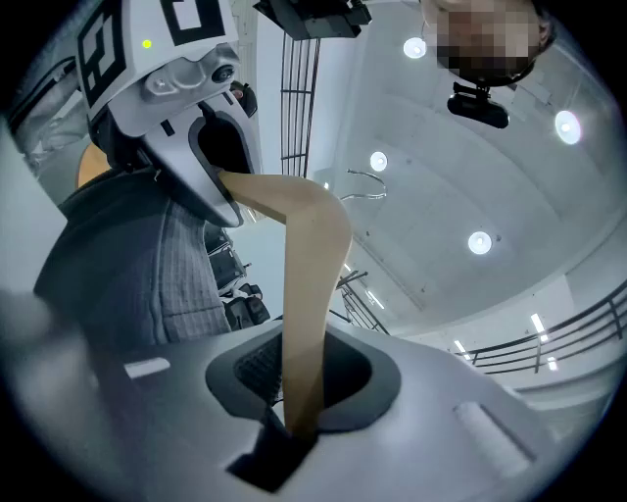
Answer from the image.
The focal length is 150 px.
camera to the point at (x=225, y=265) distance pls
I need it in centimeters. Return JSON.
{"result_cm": 267}
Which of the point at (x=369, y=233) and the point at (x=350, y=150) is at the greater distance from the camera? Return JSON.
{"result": "point at (x=369, y=233)"}
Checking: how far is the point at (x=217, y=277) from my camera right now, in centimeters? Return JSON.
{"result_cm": 248}
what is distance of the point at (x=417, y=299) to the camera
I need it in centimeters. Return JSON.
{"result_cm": 483}
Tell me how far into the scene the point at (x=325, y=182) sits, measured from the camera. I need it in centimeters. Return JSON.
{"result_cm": 550}
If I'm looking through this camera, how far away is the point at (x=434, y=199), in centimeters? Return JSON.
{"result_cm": 329}
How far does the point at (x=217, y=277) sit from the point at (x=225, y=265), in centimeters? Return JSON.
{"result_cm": 30}
